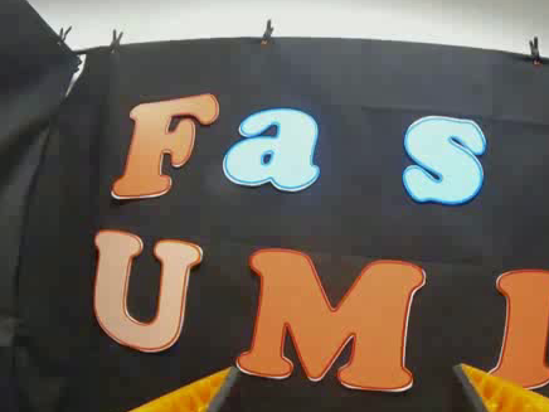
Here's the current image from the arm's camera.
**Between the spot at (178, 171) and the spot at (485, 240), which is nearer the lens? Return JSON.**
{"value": "spot at (485, 240)"}

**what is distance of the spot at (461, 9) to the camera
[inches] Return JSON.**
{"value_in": 63.3}

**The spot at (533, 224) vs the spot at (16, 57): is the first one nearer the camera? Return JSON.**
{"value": true}

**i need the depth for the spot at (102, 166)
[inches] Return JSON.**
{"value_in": 40.1}

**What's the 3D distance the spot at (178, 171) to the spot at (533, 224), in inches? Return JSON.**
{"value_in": 31.5}

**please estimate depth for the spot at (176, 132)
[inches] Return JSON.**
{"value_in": 39.4}

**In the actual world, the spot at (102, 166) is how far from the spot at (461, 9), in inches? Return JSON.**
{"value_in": 68.0}

